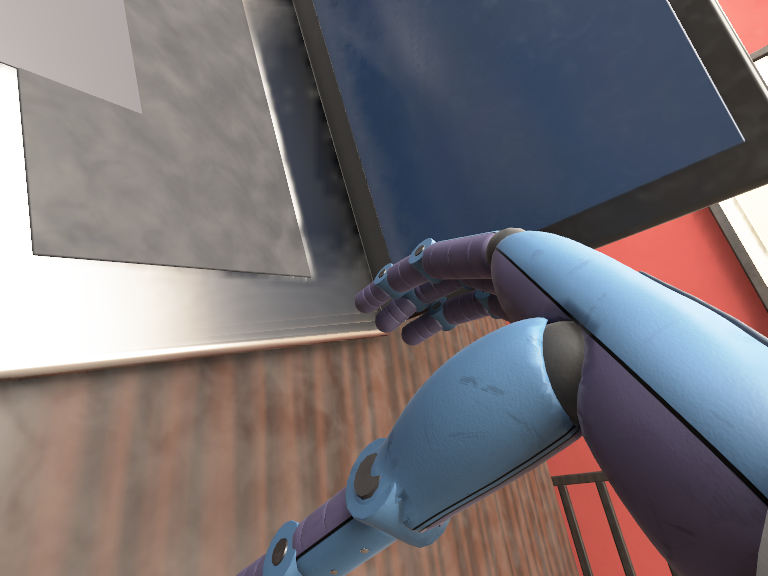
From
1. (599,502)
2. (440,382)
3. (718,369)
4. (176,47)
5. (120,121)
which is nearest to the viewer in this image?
(718,369)

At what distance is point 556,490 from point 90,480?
263.5 centimetres

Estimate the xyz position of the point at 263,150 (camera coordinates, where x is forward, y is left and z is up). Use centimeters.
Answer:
(50.7, 15.3, 17.5)

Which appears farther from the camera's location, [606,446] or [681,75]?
[681,75]

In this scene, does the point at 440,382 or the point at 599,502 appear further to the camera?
the point at 599,502

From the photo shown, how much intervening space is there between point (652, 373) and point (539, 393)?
0.020 m

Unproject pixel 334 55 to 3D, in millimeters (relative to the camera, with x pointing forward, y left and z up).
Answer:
(662, 82, 386)

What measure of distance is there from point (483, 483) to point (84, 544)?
0.304 metres

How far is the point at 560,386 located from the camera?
0.080 meters

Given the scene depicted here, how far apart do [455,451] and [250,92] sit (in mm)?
565

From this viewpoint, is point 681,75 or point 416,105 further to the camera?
point 416,105

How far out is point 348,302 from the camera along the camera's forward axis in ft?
1.780

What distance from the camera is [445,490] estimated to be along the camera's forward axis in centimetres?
8.9

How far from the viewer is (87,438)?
281 mm

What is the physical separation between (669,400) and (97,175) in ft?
1.305

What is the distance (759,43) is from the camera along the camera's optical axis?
2.262m

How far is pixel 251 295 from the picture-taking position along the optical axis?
0.412 m

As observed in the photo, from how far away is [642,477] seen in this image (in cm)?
6.2

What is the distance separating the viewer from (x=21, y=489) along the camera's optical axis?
245mm

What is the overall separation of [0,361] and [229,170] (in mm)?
277

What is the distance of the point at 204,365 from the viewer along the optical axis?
0.370 metres

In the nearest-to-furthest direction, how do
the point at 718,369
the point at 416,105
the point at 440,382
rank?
the point at 718,369, the point at 440,382, the point at 416,105

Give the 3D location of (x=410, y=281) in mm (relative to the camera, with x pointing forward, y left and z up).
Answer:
(194, -13, 3)
